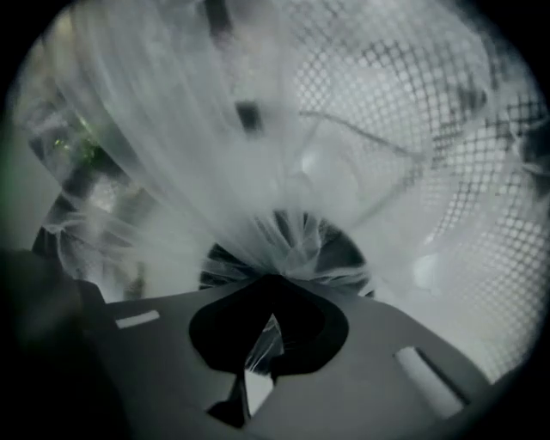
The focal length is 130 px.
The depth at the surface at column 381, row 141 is 0.17 m.
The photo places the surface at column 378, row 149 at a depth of 0.17 m.
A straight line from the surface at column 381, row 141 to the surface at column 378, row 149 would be 0.02 m long.
